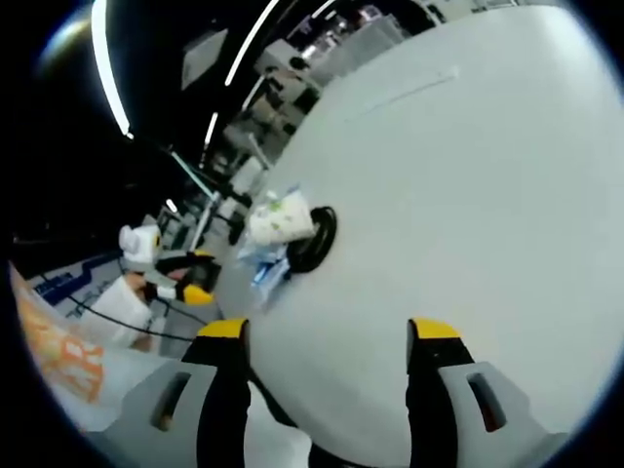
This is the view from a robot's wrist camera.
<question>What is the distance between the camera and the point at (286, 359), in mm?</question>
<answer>Roughly 231 mm</answer>
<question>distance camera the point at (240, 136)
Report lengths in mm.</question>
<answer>Roughly 4204 mm</answer>
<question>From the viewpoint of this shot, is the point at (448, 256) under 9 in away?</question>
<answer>Yes</answer>
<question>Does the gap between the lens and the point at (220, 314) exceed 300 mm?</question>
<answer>Yes</answer>
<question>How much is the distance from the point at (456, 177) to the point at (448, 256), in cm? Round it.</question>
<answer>Roughly 9 cm</answer>
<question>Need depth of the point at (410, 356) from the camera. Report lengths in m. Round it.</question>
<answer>Roughly 0.08 m</answer>
